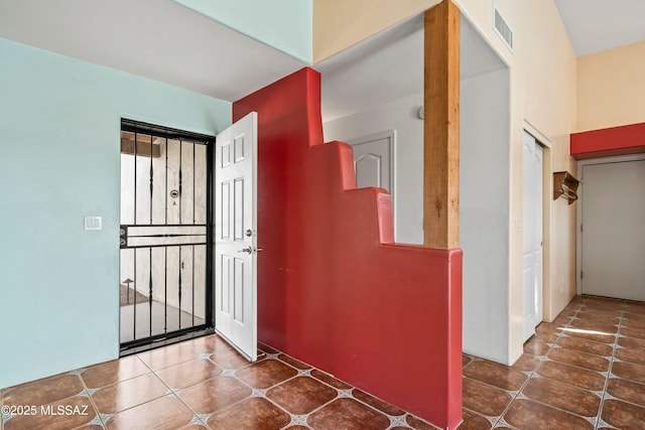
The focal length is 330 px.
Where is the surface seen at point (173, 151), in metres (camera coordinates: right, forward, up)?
(-1.96, 4.31, 0.84)

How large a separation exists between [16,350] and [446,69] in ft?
11.1

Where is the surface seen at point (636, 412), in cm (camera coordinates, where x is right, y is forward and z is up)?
(193, 201, -122)

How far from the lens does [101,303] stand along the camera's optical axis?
2.65m

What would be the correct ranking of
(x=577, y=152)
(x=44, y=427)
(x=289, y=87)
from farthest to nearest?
(x=577, y=152) → (x=289, y=87) → (x=44, y=427)

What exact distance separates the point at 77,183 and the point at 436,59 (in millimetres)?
2731

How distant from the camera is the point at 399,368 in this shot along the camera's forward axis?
6.61 ft

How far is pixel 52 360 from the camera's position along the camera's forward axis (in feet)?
7.96

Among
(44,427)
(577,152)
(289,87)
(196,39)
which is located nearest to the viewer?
(44,427)

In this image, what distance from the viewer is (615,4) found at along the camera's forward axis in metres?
3.73

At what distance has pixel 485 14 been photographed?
2.25m

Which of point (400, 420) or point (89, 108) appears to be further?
point (89, 108)

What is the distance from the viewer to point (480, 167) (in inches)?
111

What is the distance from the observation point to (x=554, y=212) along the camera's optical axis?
403 centimetres

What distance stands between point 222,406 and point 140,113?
8.06 ft

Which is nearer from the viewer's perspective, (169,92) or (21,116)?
(21,116)

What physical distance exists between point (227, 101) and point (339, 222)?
2034 millimetres

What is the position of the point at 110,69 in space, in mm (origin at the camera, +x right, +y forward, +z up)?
(-1764, 2715, 1207)

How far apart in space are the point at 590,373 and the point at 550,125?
2.68 meters

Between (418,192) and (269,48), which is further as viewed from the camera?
(418,192)

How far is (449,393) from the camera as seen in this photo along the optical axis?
179cm

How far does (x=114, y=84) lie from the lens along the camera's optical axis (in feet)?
8.98

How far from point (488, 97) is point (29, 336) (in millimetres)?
3998
